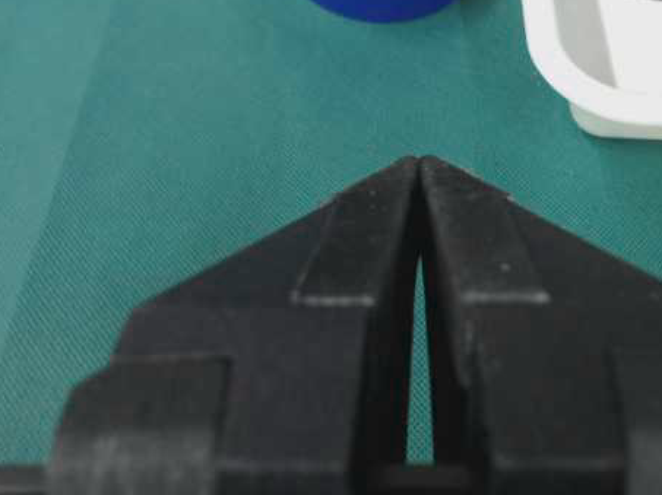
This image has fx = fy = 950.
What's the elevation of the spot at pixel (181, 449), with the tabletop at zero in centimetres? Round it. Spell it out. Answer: eighteen centimetres
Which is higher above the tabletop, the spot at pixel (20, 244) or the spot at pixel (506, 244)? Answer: the spot at pixel (506, 244)
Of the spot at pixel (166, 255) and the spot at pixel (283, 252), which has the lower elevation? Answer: the spot at pixel (166, 255)
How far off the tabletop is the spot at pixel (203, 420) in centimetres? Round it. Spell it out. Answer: eighteen centimetres
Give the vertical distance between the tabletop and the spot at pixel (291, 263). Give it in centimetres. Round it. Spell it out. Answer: seventeen centimetres
